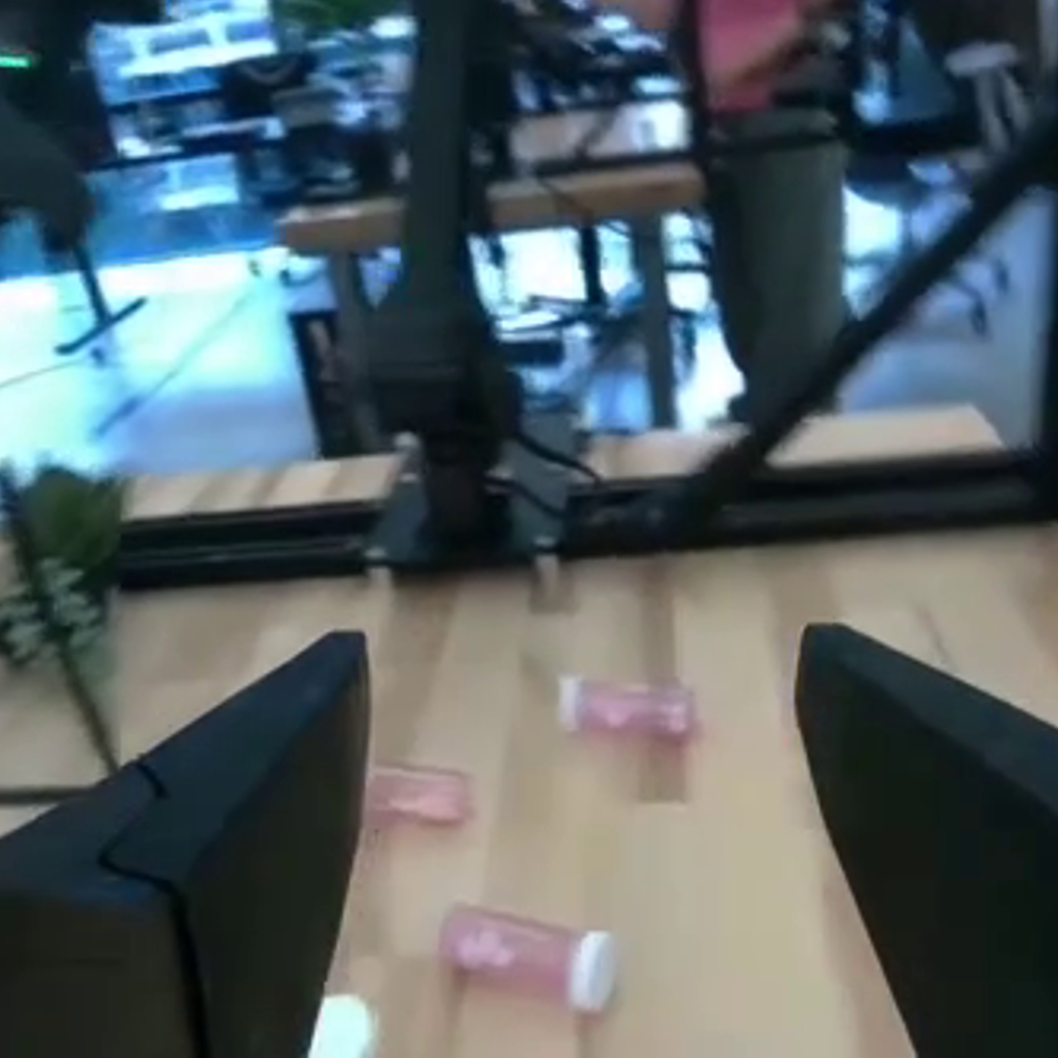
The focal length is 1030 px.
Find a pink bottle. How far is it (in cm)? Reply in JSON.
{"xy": [516, 951], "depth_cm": 38.1}
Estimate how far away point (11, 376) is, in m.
4.06
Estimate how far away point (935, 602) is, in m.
0.56
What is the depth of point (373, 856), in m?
0.45
